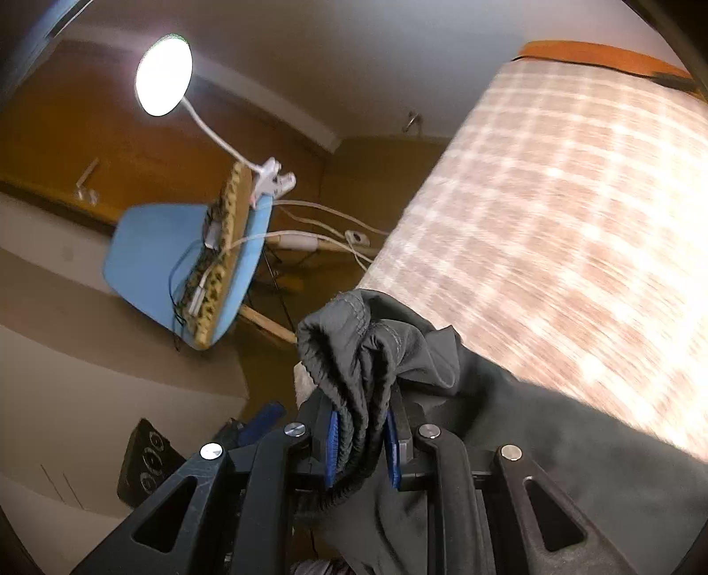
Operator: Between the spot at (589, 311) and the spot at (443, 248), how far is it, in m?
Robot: 0.126
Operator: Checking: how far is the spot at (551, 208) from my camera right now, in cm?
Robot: 14.9
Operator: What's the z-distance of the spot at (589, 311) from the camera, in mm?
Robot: 117
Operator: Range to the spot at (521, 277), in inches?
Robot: 6.2
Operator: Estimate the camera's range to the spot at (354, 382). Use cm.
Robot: 9.3
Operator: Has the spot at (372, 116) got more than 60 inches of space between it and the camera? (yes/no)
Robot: No.
